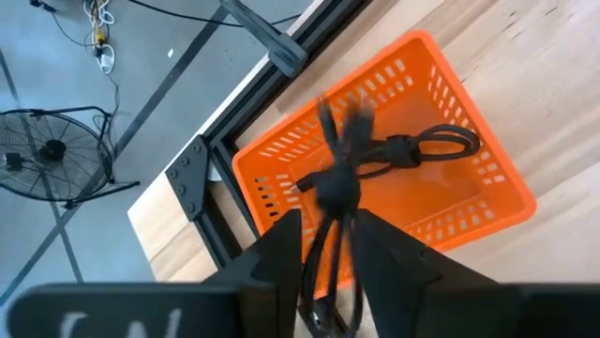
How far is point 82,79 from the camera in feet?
6.36

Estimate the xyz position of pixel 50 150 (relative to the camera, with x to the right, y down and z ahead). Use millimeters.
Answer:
(-1260, -105, 1499)

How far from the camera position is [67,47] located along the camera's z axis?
2020 millimetres

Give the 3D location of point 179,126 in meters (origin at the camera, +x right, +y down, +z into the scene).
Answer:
(-0.613, -0.226, 1.510)

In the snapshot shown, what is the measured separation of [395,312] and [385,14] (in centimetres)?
22.6

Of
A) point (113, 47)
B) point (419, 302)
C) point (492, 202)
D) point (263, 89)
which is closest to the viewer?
point (419, 302)

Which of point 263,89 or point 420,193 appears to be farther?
point 263,89

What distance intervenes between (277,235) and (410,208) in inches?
6.37

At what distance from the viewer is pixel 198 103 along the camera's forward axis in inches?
57.04

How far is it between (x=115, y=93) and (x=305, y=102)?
1.90 metres

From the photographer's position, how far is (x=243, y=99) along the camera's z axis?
273 millimetres

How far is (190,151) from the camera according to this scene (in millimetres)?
294

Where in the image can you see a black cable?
(339,183)

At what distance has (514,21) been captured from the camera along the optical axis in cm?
19.3

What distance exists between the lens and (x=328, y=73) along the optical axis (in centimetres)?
25.4

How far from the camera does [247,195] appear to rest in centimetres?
21.9

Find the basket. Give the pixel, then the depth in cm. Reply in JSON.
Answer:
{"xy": [281, 160], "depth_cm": 25.3}

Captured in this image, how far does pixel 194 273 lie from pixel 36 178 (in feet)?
5.33

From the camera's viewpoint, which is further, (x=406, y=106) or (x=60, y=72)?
(x=60, y=72)
